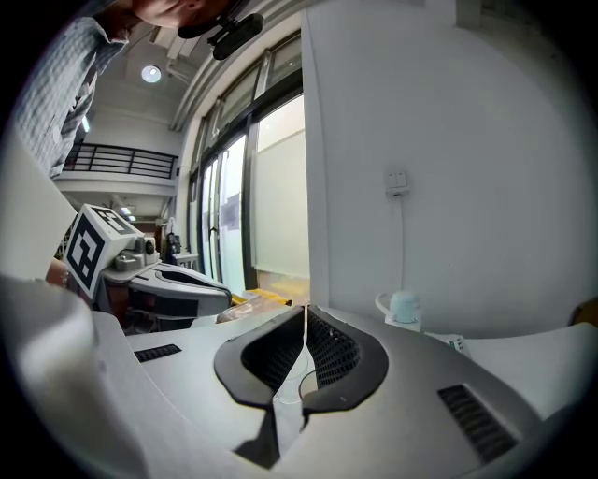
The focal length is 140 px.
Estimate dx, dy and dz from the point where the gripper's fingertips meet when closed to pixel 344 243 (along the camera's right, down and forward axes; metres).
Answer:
(0.167, -0.031, 0.437)

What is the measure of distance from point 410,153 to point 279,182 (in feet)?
3.390

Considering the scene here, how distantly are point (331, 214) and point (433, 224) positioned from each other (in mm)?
374

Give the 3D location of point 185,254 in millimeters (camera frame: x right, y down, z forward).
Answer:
(-2408, 322, 2381)

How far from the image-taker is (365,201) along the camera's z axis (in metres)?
0.494

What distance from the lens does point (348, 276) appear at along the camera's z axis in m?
0.535

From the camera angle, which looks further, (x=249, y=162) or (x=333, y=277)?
(x=249, y=162)

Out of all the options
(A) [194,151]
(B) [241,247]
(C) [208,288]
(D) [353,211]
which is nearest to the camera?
(C) [208,288]

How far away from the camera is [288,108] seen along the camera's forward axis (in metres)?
1.167

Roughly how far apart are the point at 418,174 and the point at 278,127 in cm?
141.8

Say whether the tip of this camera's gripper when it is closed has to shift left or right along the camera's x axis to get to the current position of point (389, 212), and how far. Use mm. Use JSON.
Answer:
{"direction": "right", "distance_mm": 307}

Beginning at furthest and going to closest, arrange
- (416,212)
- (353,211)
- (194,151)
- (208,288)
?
1. (194,151)
2. (353,211)
3. (416,212)
4. (208,288)

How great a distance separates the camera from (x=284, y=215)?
117.9cm

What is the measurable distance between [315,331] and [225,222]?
6.395ft

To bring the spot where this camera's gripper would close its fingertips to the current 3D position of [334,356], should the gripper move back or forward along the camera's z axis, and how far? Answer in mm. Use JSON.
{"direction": "back", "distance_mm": 34}

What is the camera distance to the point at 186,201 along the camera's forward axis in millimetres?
2984

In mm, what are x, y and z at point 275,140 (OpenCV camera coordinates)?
(-292, -995, 1265)

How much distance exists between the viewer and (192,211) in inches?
108.75

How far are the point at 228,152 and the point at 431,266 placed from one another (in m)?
2.522

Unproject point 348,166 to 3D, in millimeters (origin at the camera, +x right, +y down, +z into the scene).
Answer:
(180, -289, 525)

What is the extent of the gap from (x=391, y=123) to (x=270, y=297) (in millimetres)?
1308

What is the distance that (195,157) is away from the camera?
9.416 ft

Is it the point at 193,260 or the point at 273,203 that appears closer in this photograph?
the point at 273,203

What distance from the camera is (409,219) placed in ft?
1.342

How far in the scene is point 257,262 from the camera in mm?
1414

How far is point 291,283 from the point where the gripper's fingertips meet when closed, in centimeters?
122.2

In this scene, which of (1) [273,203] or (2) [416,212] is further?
(1) [273,203]
